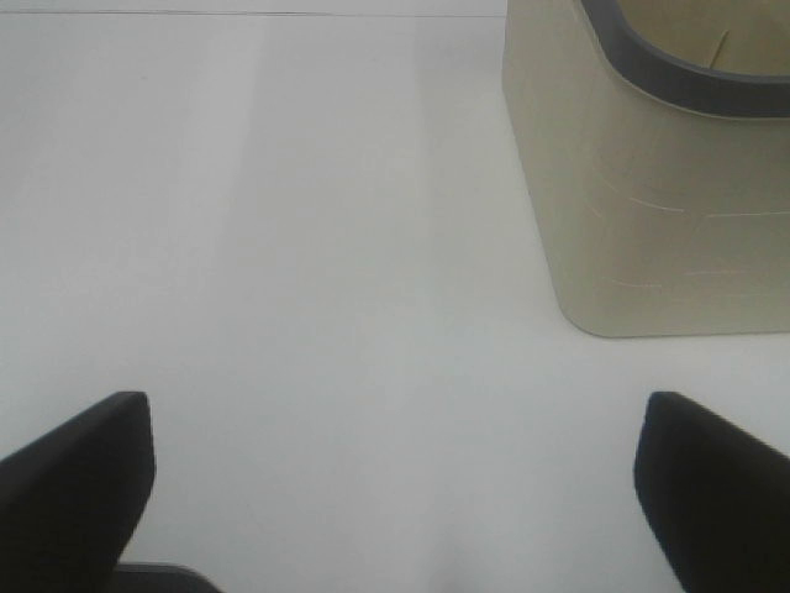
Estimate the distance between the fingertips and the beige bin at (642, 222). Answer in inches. 9.7 in.
